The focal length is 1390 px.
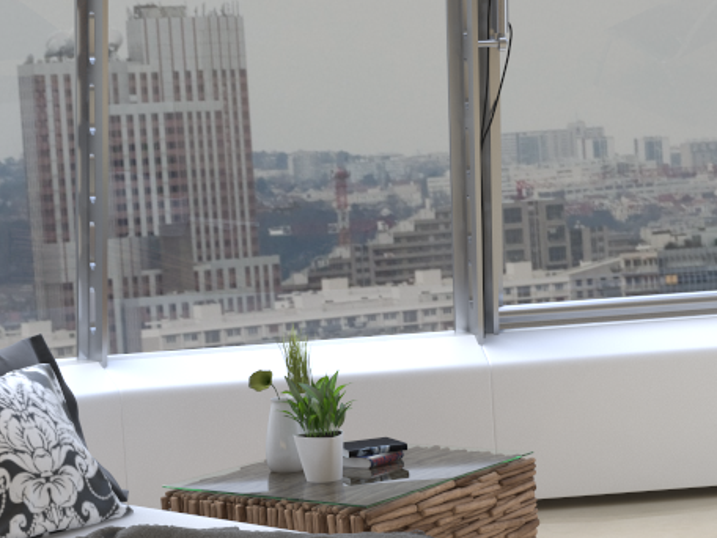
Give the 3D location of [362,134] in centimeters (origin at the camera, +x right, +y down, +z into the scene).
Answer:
(2, -58, 603)

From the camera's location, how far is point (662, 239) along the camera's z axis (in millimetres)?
6302

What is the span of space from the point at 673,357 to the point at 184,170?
222 centimetres

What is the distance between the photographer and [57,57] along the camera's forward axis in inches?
226

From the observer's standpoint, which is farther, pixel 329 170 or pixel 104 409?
pixel 329 170

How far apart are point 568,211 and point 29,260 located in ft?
7.78

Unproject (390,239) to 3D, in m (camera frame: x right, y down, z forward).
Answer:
(0.14, -0.13, 6.19)

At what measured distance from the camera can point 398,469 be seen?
470 centimetres

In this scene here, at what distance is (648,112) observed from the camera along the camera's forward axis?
611 cm

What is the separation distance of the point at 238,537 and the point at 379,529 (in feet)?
2.59

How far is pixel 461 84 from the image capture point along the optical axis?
596cm

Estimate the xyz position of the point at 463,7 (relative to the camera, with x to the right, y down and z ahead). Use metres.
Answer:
(0.43, -1.09, 5.81)

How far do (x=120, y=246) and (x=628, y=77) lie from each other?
2325 mm

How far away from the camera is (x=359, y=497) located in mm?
4263

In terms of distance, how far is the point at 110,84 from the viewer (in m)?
5.87

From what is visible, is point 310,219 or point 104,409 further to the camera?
point 310,219

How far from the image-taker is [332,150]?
238 inches

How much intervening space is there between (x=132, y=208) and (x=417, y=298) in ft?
4.37

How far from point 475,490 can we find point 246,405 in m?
1.48

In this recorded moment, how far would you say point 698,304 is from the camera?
6.23m
